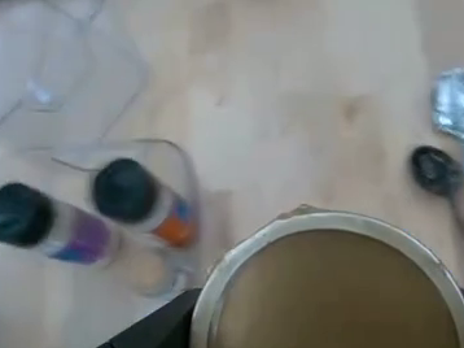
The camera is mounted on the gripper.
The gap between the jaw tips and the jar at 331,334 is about 0.025 m.
